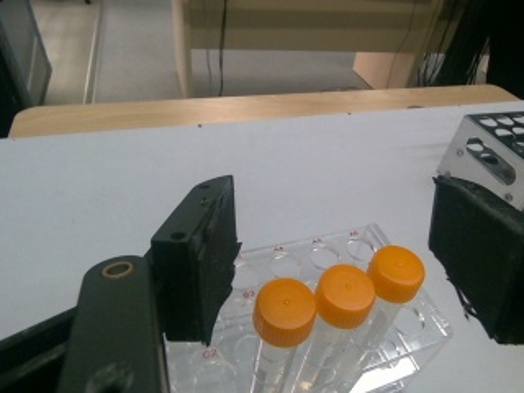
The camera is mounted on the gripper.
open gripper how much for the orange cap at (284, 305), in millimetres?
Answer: 20 mm
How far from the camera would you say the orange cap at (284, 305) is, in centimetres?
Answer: 11.7 cm
